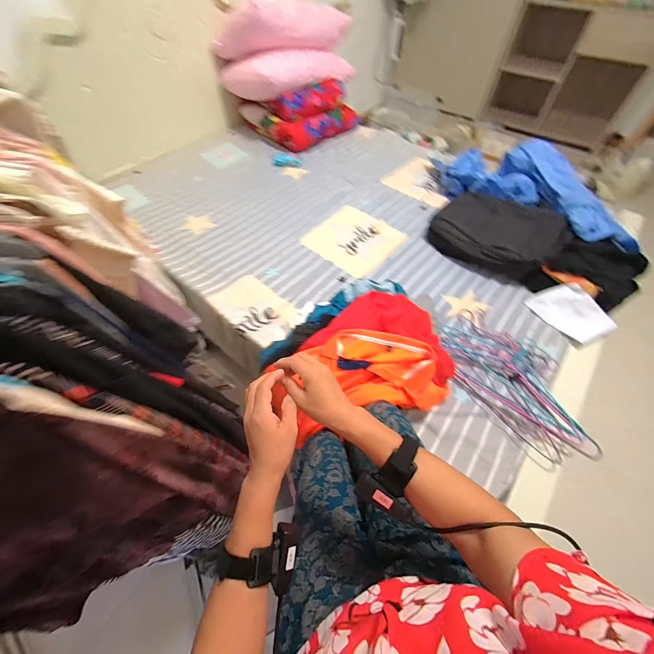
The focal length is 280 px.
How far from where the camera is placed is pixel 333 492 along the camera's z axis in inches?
22.83

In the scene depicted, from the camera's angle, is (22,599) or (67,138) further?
(67,138)

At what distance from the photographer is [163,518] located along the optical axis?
1.386 feet

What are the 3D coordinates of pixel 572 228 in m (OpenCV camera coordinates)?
(0.840, -0.335, 0.970)

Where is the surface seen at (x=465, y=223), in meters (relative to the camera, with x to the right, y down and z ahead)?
(0.560, -0.419, 1.149)

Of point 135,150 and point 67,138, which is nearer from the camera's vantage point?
point 67,138

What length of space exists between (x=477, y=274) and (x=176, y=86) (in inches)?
68.57

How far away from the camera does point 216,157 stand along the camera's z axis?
1587 mm

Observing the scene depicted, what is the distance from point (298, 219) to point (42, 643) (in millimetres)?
1630

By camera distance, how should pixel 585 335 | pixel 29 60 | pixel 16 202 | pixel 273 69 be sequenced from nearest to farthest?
pixel 16 202, pixel 585 335, pixel 29 60, pixel 273 69

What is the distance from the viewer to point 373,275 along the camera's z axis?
3.505 ft

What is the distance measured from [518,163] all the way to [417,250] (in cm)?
62.4

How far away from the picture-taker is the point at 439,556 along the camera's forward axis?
0.45 metres

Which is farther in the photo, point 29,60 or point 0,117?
point 29,60

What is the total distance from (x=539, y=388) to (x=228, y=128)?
6.541ft

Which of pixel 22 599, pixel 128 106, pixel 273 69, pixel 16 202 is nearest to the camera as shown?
pixel 16 202

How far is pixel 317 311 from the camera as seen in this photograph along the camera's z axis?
79.2cm

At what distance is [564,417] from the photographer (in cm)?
71.4

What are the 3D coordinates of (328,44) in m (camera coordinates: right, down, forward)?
(0.011, -1.493, 1.501)

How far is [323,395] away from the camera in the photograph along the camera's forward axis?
397mm

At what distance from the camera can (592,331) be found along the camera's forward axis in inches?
34.68

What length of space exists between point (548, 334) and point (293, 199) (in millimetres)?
1132

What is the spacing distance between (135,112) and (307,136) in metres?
0.86
